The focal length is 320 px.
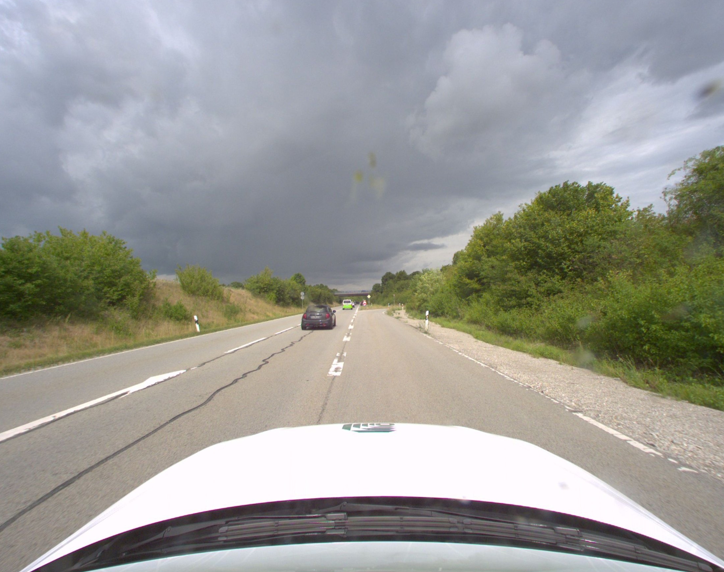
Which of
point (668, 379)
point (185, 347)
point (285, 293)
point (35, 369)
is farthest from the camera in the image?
point (285, 293)

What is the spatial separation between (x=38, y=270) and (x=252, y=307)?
2642 centimetres

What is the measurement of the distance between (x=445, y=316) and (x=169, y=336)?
1887cm

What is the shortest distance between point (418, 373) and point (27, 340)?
14.6 metres

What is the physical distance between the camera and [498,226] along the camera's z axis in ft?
68.8

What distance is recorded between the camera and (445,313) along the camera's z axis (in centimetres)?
2626

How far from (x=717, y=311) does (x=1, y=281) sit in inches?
840

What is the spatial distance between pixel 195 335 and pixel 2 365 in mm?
6283

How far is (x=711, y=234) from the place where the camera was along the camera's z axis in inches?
380

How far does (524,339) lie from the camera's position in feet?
38.8

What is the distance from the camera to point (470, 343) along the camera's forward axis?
11465 millimetres

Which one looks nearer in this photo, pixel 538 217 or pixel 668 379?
pixel 668 379

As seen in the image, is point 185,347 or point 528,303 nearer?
point 185,347

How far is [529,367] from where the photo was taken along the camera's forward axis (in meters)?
7.32

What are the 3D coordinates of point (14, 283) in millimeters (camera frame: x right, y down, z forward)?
(-13524, -68, 12593)

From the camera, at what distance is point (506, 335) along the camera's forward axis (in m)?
13.1

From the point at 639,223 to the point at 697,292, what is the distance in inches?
319

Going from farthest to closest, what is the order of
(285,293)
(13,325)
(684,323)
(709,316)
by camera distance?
(285,293)
(13,325)
(684,323)
(709,316)

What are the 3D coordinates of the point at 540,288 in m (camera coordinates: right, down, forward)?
(7.78, 0.14, 13.94)

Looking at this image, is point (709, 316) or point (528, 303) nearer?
point (709, 316)

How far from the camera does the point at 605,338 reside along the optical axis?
8650mm

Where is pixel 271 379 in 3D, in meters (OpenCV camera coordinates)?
(-1.78, 1.82, 6.21)

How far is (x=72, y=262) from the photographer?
17266mm
